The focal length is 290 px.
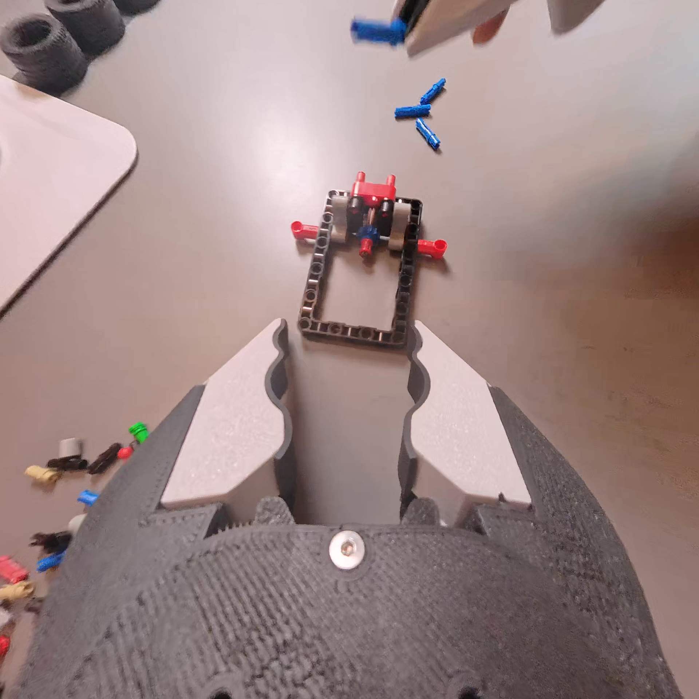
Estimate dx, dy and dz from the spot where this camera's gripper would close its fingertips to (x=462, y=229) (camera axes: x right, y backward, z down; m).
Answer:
(0.067, -0.021, -0.056)

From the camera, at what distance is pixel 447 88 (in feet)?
0.678

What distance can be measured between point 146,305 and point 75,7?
232mm

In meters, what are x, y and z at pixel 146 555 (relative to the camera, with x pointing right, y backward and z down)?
(-0.036, -0.053, 0.037)

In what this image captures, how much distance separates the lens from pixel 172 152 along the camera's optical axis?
19.6 centimetres

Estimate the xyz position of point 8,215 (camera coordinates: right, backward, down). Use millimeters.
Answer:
(-210, -181, -83)

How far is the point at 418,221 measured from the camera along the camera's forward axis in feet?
0.547

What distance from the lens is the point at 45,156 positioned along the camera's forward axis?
0.635 feet

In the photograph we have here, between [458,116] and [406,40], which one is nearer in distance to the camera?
[406,40]

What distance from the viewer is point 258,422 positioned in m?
0.079

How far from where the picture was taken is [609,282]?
161 mm

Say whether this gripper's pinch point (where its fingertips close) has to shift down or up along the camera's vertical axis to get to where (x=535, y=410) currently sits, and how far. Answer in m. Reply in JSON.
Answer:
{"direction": "down", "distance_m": 0.044}

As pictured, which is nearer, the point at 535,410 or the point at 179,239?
the point at 535,410

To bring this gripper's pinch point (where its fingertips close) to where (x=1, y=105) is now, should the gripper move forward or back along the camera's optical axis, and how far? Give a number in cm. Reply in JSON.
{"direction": "forward", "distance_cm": 5.4}

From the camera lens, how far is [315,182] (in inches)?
7.35

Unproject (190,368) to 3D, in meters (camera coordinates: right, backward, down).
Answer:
(-0.083, -0.154, 0.010)

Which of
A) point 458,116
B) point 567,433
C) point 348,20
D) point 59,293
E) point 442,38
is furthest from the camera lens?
point 348,20

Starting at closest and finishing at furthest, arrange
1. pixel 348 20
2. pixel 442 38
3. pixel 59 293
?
pixel 442 38, pixel 59 293, pixel 348 20

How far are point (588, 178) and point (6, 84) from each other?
0.408 m

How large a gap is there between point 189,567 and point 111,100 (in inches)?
12.08

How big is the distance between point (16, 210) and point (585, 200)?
1.145 ft

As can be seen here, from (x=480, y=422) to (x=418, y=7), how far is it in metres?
0.121

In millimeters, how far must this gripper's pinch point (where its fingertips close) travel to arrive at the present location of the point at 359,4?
275

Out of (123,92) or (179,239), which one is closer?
(179,239)

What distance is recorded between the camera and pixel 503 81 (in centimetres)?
20.7

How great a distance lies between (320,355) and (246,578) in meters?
0.113

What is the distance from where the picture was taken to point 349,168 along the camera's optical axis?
0.189 metres
